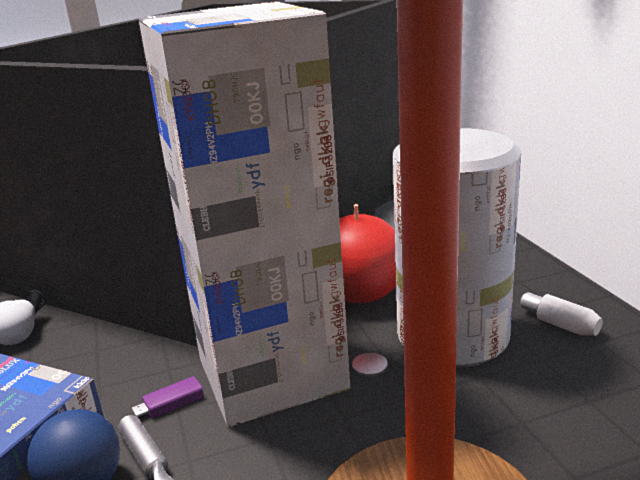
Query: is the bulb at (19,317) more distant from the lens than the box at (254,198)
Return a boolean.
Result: True
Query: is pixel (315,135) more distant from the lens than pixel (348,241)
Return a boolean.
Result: False
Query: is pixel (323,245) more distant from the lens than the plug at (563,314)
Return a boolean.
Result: False
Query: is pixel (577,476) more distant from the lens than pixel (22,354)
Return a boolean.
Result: False
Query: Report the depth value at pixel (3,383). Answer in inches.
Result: 13.5 inches.
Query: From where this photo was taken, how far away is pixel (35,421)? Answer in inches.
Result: 12.4 inches.
